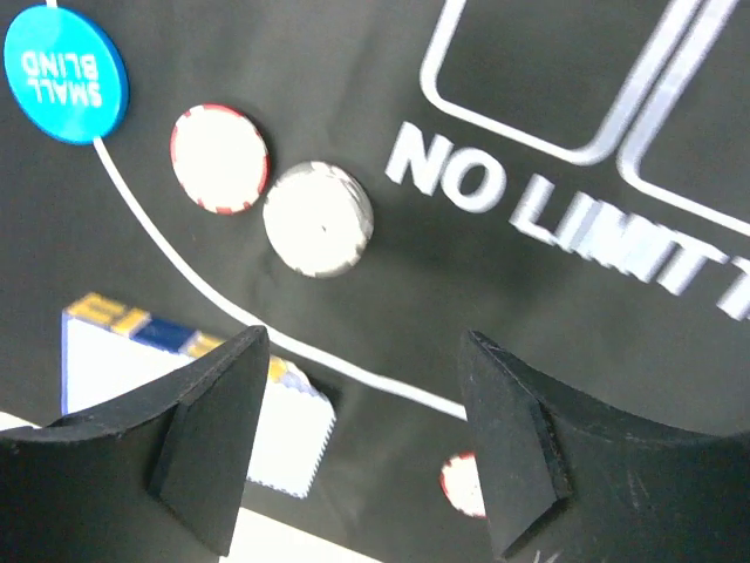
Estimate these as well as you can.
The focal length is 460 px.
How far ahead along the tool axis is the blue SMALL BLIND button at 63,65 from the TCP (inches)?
About 3.9 in
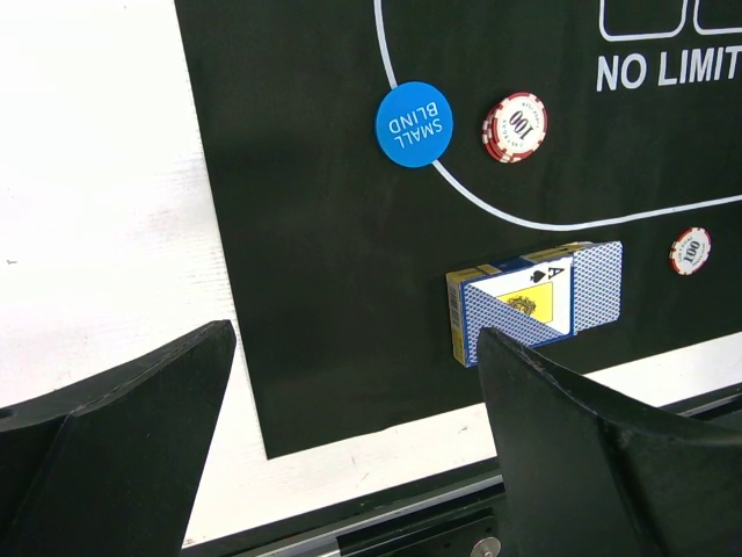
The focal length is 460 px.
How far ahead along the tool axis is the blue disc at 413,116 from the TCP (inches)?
About 6.8 in
